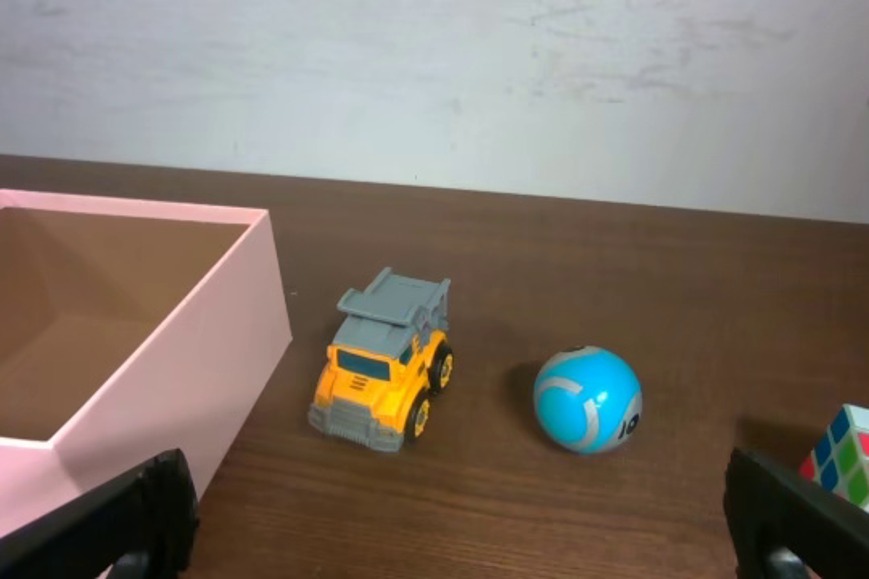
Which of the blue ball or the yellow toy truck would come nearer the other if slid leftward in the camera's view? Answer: the blue ball
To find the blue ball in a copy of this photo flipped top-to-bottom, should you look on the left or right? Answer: right
